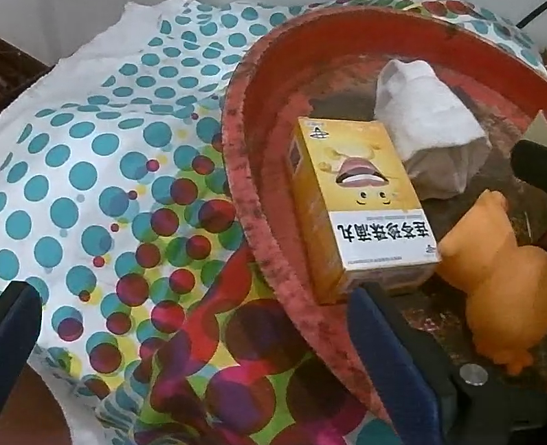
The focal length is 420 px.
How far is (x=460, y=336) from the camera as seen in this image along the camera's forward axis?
19.1cm

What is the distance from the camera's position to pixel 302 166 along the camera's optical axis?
20.3 cm

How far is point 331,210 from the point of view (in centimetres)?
17.7

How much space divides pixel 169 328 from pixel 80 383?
0.082m

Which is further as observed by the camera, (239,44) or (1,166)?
(239,44)

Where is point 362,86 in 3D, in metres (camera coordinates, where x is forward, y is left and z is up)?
(0.290, -0.067, 0.095)

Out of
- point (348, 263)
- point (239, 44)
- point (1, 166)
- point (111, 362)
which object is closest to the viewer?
point (348, 263)

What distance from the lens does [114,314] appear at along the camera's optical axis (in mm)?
307

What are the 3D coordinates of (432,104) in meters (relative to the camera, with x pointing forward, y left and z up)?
(0.211, -0.088, 0.060)

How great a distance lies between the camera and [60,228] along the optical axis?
30.9 cm

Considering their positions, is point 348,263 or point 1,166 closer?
point 348,263

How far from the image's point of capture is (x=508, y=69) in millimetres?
315

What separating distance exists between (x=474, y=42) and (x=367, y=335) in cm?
31.3

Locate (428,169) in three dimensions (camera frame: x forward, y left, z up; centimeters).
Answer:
(21.3, -8.3, 2.6)

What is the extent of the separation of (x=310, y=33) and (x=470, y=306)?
0.200 metres

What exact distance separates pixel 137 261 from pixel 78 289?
0.172 feet

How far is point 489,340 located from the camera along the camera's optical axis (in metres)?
0.172

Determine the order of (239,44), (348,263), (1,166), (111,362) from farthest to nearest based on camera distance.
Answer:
(239,44), (1,166), (111,362), (348,263)

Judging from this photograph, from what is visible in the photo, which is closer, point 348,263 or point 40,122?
point 348,263

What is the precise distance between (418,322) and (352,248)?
0.192ft

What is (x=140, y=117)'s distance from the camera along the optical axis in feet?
1.185

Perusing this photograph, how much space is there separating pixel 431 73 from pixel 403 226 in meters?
0.106

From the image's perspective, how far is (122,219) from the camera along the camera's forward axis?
32.4 centimetres
